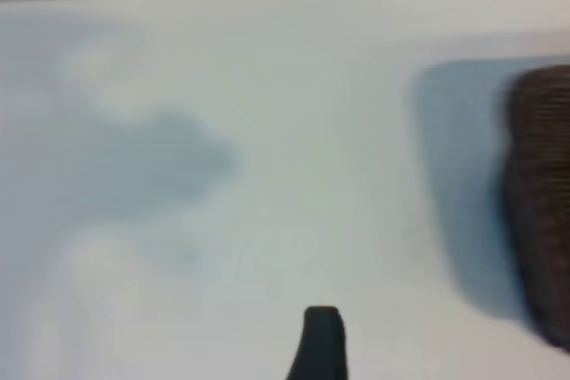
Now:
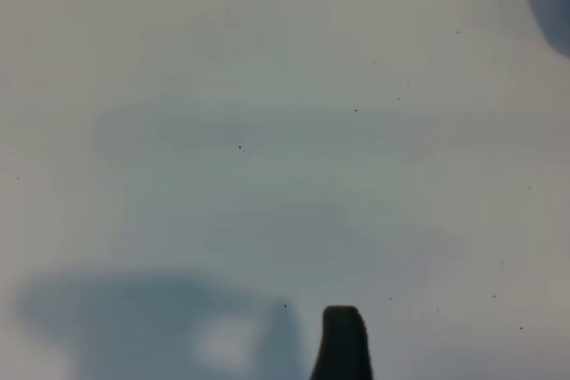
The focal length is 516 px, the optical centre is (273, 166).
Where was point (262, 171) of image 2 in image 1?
out of view
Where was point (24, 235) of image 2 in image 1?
out of view
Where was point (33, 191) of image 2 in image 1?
out of view
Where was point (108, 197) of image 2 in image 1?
out of view
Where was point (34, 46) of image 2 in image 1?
out of view
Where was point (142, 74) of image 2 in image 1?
out of view
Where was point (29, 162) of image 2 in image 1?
out of view
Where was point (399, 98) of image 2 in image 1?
out of view
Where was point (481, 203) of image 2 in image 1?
out of view
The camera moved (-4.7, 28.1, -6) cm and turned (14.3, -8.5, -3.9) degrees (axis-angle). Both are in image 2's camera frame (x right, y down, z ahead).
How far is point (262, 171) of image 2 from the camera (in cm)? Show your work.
Match in image 1: out of view, so can't triangulate
Estimated depth: about 28.9 cm
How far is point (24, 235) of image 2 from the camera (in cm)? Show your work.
Match in image 1: out of view, so can't triangulate
Estimated depth: about 27.4 cm
